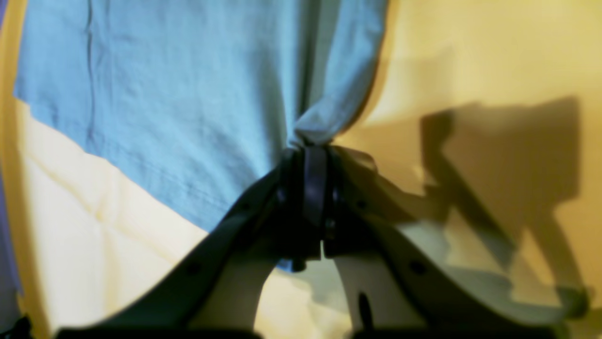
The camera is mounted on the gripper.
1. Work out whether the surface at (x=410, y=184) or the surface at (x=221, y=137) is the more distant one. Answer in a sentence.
That would be the surface at (x=221, y=137).
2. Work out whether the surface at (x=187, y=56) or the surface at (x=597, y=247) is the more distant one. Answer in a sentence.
That would be the surface at (x=187, y=56).
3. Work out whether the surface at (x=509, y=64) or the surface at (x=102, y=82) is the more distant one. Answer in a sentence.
That would be the surface at (x=102, y=82).
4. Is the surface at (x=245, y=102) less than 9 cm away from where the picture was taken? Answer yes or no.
no
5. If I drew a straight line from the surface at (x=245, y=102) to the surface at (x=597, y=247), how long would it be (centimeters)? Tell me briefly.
About 14.9 cm apart.
